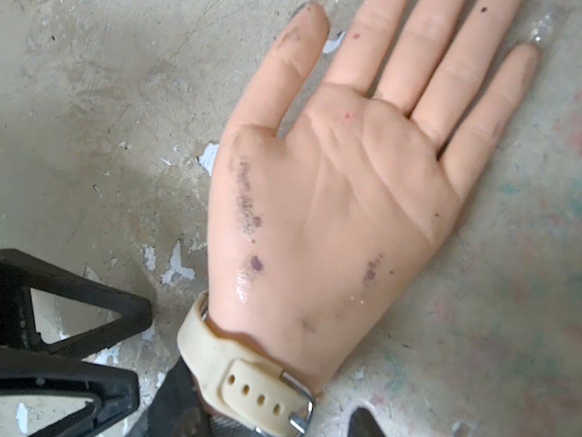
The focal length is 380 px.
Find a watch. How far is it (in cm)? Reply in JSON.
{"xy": [246, 386], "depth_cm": 12.2}
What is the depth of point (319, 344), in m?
0.13
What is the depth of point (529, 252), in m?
0.13
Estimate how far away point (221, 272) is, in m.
0.13
